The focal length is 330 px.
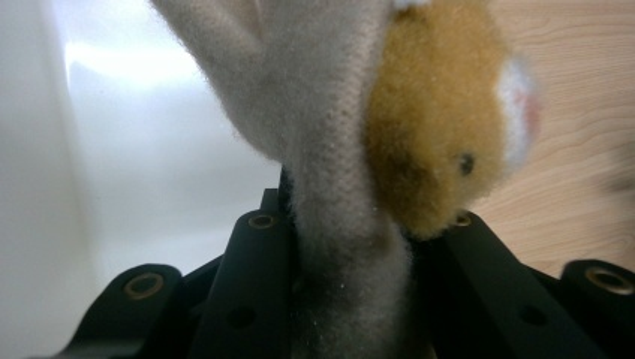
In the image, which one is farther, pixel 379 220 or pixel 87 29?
pixel 87 29

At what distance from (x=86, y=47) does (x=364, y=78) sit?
215 millimetres

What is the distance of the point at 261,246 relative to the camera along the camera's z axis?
7.0 cm

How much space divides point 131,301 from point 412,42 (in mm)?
69

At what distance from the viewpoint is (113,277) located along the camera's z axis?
20.0cm

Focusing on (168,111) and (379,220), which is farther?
(168,111)

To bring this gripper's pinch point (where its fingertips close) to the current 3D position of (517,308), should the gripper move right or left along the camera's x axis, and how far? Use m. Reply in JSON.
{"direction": "right", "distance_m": 0.028}

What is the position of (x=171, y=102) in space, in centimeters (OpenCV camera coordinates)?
(-9.6, -5.1, 21.4)

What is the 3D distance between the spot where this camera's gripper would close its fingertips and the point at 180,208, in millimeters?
145

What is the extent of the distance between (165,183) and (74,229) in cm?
5.8

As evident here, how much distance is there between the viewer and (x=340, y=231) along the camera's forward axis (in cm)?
6.8

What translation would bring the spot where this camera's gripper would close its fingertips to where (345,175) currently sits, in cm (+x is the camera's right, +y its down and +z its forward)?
(0.1, 0.4, -4.3)

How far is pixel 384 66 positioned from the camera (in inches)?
2.39

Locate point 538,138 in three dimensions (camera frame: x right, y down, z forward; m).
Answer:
(0.215, -0.040, 0.314)

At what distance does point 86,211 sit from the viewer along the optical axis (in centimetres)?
19.7

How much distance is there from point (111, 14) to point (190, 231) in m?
0.15

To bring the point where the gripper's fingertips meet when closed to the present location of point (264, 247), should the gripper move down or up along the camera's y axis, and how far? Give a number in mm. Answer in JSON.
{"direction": "down", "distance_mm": 19}

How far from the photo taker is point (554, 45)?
32.4 cm

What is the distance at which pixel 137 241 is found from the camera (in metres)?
0.20

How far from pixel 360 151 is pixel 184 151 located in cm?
18.0

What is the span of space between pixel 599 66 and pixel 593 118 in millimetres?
58

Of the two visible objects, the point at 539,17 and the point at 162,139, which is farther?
the point at 539,17

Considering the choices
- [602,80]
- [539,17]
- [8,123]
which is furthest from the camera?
[602,80]

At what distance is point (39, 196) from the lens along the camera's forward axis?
0.19m

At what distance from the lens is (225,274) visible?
62mm

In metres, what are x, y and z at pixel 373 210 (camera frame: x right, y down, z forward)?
(0.011, 0.006, 0.067)

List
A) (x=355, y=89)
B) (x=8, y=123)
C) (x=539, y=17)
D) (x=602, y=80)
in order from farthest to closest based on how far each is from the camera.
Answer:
1. (x=602, y=80)
2. (x=539, y=17)
3. (x=8, y=123)
4. (x=355, y=89)
